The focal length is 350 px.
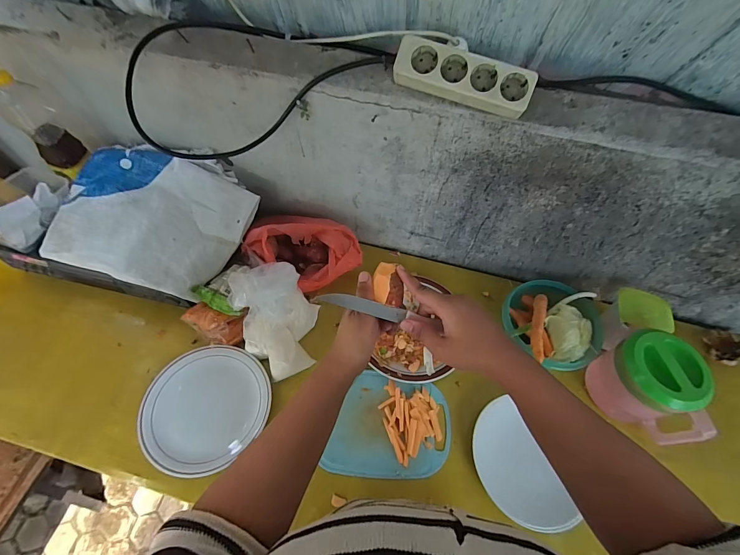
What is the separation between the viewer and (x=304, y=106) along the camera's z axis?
59.8 centimetres

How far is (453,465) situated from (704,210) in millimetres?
598

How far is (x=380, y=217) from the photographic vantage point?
0.798 meters

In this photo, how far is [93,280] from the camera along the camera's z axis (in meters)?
0.715

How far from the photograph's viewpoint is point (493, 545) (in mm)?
245

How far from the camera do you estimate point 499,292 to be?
0.826 meters

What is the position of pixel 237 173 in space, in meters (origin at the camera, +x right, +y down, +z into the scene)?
(-0.298, -0.234, 0.791)

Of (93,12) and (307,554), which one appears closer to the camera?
(307,554)

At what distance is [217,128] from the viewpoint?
0.695m

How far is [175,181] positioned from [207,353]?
1.194 feet

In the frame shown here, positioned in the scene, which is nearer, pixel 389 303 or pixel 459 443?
pixel 389 303

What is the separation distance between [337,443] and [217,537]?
1.130 ft

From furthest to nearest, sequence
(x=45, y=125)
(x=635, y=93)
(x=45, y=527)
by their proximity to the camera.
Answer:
1. (x=45, y=527)
2. (x=45, y=125)
3. (x=635, y=93)

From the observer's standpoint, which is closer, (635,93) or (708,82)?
(708,82)

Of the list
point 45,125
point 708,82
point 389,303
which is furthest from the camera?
point 45,125

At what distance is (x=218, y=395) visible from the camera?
64.2cm

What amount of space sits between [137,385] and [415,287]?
615mm

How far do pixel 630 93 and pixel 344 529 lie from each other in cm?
73.5

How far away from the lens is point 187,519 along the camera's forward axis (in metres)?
0.310

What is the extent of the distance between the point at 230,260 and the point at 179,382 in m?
0.257

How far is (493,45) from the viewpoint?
0.542 meters

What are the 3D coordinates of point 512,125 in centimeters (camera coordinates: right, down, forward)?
(22.1, -23.6, 54.3)

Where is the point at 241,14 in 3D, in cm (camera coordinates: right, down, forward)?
(-20.9, -42.7, 57.0)
